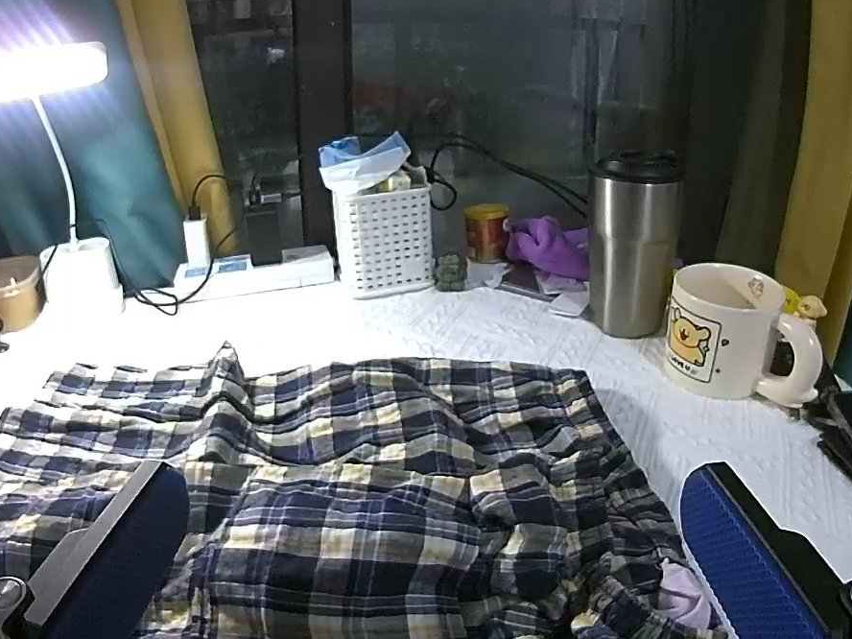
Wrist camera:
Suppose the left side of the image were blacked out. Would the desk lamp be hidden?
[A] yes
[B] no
A
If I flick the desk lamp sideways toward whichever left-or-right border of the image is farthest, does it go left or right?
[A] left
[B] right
B
